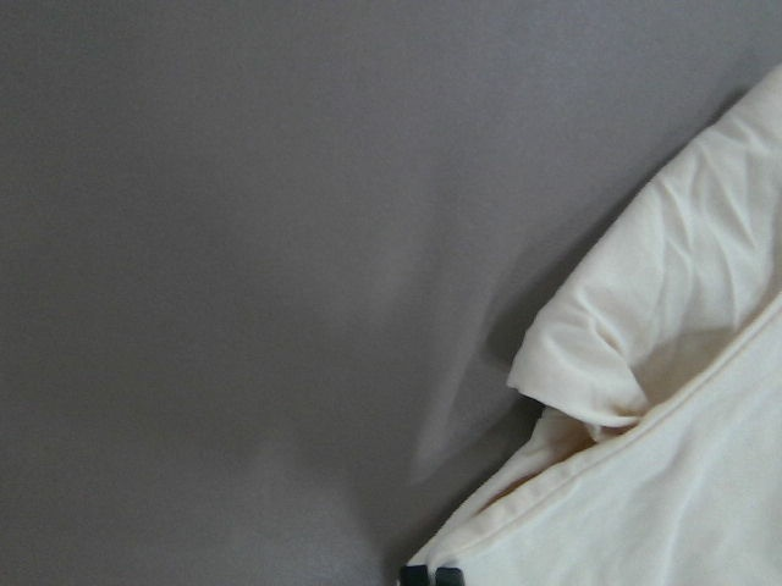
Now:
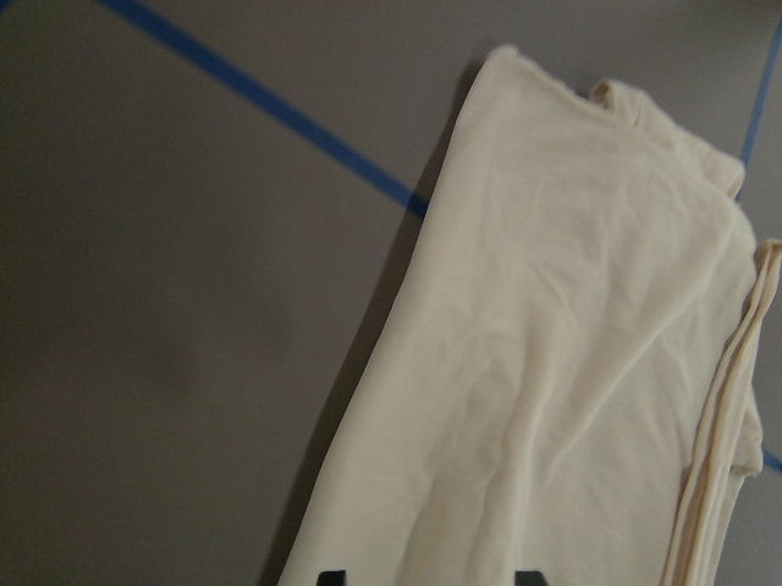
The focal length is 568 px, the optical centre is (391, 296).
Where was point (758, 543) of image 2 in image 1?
out of view
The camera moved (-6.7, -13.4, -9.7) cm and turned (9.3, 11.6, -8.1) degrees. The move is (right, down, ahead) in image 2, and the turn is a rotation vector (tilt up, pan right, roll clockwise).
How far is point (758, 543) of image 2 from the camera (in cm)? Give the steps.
In image 1: out of view, so can't triangulate
Depth: about 34.8 cm
